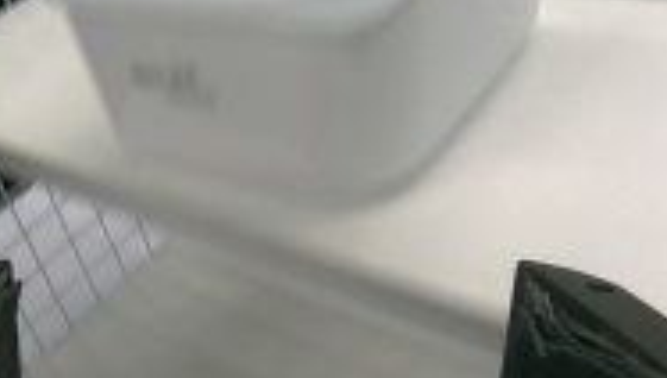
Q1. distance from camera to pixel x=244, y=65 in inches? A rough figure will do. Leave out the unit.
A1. 8

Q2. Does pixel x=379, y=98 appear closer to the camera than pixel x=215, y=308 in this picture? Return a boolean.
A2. true

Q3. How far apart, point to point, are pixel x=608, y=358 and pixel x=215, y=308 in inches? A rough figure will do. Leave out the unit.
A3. 15

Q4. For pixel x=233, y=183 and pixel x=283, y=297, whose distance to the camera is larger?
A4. pixel x=283, y=297

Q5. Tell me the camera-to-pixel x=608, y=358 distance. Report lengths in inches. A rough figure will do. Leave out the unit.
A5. 3

